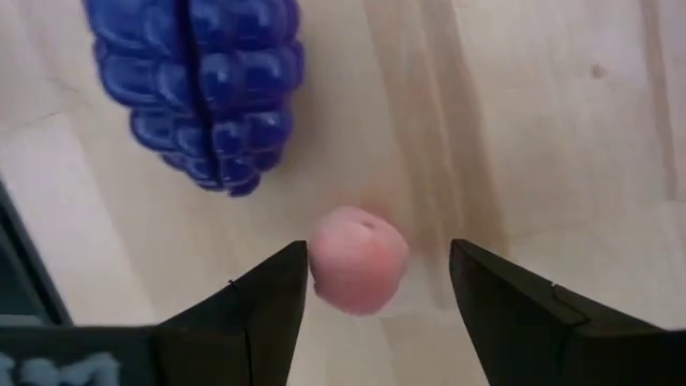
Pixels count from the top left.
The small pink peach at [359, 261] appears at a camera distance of 0.101 m.
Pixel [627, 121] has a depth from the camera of 0.096 m.
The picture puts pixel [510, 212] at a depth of 0.108 m.
